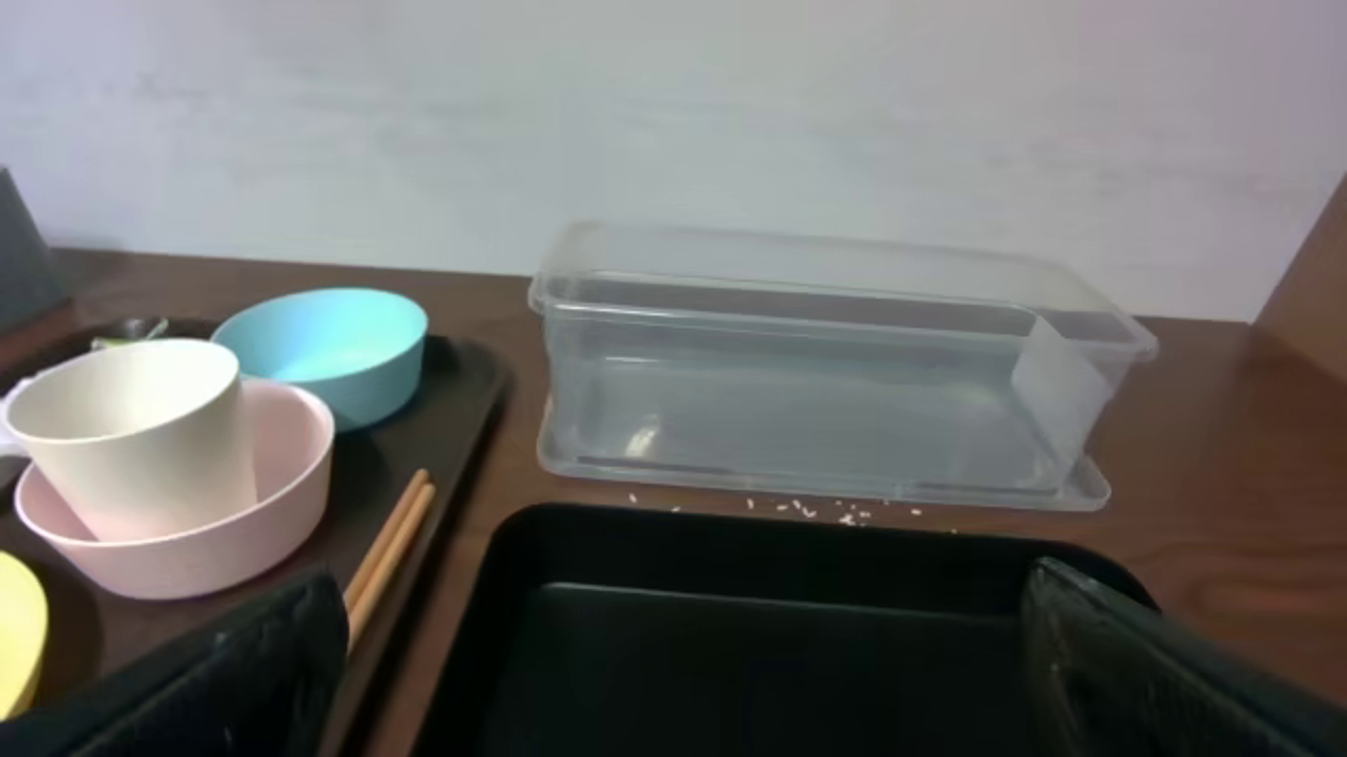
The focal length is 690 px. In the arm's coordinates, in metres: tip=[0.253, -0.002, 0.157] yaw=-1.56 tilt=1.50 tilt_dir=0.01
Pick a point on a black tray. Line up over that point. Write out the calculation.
Black tray: at (676, 633)
Going straight down, the gripper lands: below the image
Error right in the image ≈ 0.009 m
Error up in the image ≈ 0.137 m
Image right, in the arm's axes = (cos(yaw), sin(yaw)) = (cos(-1.56), sin(-1.56)) = (0.011, -1.000)
Image up, in the arm's axes = (-sin(yaw), cos(yaw)) = (1.000, 0.011)
Move = error right × image right + error up × image up = 0.009 × (0.011, -1.000) + 0.137 × (1.000, 0.011) = (0.137, -0.007) m
New position = tip + move = (0.253, -0.002) + (0.137, -0.007) = (0.390, -0.009) m
Length of the move = √(0.137² + (-0.007)²) = 0.137 m
Lined up before the move (within 0.02 m)? 0.137 ≥ 0.02, so no
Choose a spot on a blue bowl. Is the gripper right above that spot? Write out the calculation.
Blue bowl: at (329, 339)
Going straight down, the gripper lands: below the image
Error right in the image ≈ -0.220 m
Error up in the image ≈ 0.339 m
Image right, in the arm's axes = (cos(yaw), sin(yaw)) = (cos(-1.56), sin(-1.56)) = (0.011, -1.000)
Image up, in the arm's axes = (-sin(yaw), cos(yaw)) = (1.000, 0.011)
Move = error right × image right + error up × image up = -0.220 × (0.011, -1.000) + 0.339 × (1.000, 0.011) = (0.337, 0.224) m
New position = tip + move = (0.253, -0.002) + (0.337, 0.224) = (0.590, 0.222) m
Length of the move = √(0.337² + 0.224²) = 0.405 m
Lined up (within 0.02 m)? 0.405 ≥ 0.02, so no
